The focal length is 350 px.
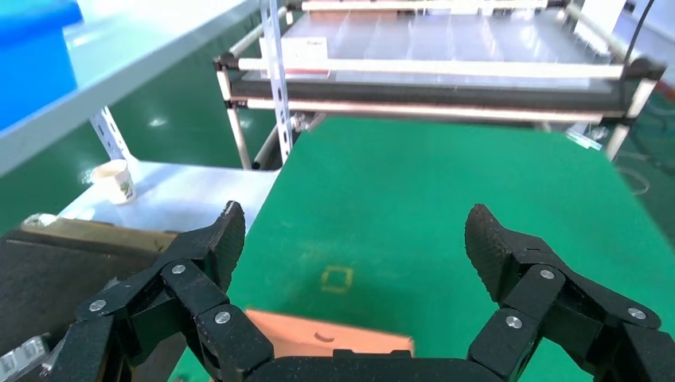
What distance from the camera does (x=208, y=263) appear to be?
0.116 m

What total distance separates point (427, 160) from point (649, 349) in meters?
0.554

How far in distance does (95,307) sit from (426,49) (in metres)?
1.053

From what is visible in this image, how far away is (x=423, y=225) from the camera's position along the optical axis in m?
0.499

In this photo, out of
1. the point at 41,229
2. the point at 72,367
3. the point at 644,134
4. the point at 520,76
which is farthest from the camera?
the point at 644,134

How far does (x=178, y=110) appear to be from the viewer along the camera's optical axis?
2497 mm

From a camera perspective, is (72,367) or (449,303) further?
(449,303)

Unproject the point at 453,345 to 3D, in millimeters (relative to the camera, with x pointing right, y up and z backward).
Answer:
(121, -158, -362)

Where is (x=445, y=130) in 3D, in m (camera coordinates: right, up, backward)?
(0.214, 0.131, -0.693)

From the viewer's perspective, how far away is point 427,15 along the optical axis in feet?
4.112

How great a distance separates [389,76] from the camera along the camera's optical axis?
2.962ft

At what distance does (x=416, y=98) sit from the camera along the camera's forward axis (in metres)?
0.875

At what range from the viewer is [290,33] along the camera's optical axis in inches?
45.38

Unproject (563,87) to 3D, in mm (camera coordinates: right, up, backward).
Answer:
(543, 260, -829)

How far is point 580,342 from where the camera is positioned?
99 mm

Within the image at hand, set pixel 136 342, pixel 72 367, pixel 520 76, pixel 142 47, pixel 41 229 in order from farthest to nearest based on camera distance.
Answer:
pixel 520 76 → pixel 41 229 → pixel 142 47 → pixel 136 342 → pixel 72 367

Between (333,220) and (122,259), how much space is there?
36.0 cm

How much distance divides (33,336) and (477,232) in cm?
62.6

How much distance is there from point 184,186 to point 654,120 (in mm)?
2696

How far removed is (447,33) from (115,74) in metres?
1.062

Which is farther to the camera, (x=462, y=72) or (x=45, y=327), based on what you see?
(x=462, y=72)

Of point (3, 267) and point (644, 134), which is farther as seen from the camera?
point (644, 134)

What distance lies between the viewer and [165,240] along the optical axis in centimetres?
58.8
